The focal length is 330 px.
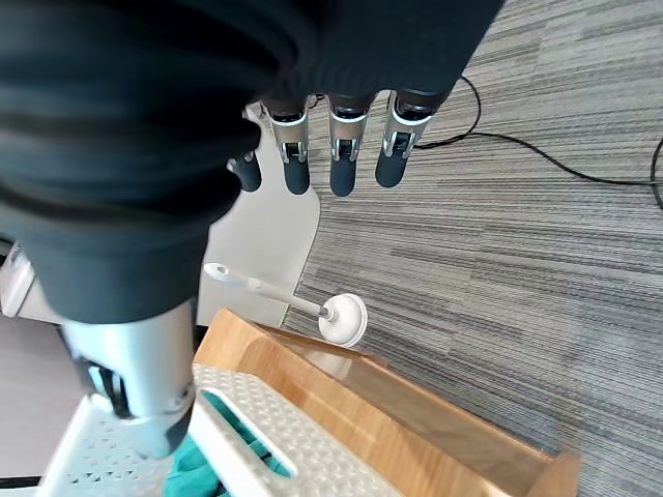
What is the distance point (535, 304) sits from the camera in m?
0.575

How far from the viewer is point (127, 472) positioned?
0.247m

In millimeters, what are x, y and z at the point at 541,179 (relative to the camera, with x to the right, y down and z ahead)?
(439, -165, 640)

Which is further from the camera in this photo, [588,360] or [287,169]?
[588,360]

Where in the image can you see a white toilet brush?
[338, 316]

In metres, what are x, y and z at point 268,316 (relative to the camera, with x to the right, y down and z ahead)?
(-0.125, 0.139, 0.863)

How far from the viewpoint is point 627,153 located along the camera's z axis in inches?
22.28

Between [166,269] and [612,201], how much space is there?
2.409 ft

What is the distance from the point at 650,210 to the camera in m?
0.520

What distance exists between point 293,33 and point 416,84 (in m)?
0.037

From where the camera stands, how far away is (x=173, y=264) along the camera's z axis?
6.3cm

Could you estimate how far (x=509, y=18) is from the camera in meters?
0.815

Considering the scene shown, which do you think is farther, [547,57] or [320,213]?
[320,213]

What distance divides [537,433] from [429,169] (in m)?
0.586

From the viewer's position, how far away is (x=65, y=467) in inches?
8.63

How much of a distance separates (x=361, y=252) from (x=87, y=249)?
819 mm

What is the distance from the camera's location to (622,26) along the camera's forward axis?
0.637m

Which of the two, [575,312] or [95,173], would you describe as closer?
[95,173]
